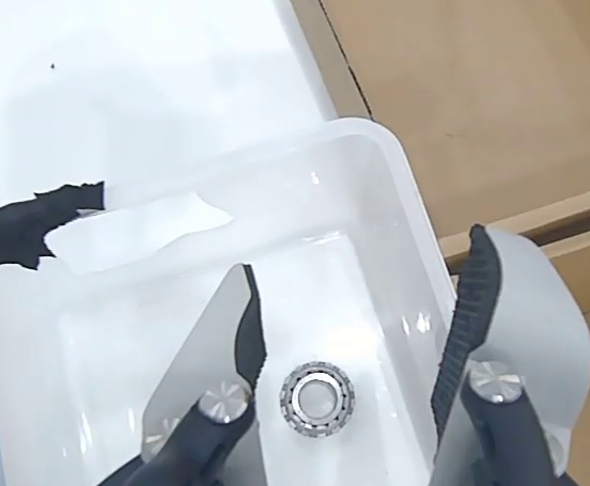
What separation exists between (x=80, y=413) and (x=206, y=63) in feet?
0.71

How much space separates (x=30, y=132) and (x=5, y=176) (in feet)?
0.10

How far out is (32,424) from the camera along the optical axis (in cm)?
27.1

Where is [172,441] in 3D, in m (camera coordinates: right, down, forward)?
(-0.020, 0.032, 0.082)

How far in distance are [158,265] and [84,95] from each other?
0.12m

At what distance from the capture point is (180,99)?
1.057 feet

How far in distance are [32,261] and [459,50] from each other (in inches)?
10.32

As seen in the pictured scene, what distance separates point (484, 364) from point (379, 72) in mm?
262

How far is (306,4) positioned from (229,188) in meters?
0.13

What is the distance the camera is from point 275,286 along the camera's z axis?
0.928 ft

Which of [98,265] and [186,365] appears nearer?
[186,365]

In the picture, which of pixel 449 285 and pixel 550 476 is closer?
pixel 550 476

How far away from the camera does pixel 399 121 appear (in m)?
0.30

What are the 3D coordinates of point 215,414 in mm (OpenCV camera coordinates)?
(-14, 28, 84)

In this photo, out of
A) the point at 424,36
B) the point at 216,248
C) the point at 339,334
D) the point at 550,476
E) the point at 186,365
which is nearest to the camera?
the point at 550,476

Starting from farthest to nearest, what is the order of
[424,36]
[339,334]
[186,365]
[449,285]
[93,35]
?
1. [93,35]
2. [424,36]
3. [339,334]
4. [449,285]
5. [186,365]

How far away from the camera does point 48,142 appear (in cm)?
32.0

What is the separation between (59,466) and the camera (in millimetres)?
264

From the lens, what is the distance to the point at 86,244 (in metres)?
0.22

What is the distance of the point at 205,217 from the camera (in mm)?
235

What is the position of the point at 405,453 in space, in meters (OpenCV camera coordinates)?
(0.055, 0.107, 0.251)

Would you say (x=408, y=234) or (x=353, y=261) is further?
(x=353, y=261)

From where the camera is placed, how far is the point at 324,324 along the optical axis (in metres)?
0.28
